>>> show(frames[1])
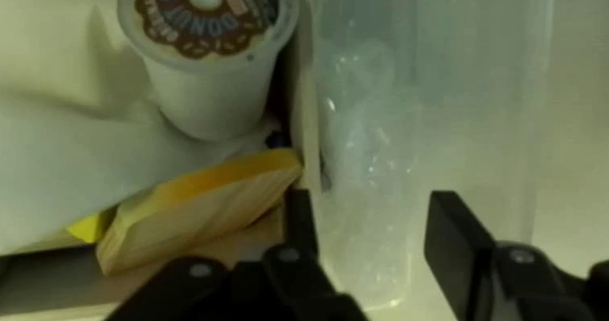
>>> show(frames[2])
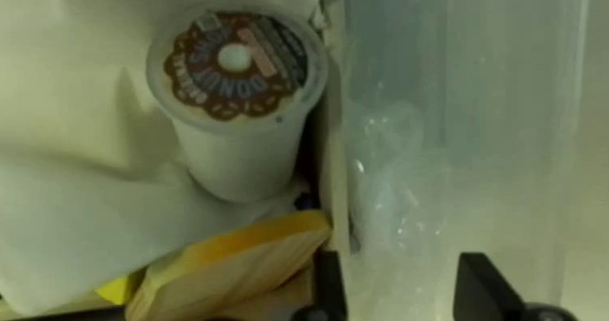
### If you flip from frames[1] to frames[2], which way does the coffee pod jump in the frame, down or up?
down

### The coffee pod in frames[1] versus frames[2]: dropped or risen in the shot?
risen

